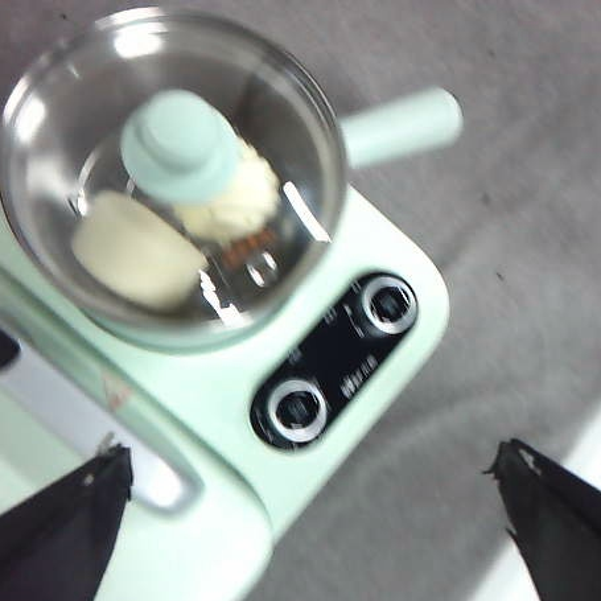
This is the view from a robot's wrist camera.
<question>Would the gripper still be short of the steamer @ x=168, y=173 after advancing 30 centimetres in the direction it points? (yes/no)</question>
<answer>No</answer>
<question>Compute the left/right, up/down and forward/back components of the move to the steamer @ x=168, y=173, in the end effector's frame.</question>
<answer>Left 6.2 centimetres, up 4.0 centimetres, forward 14.8 centimetres</answer>
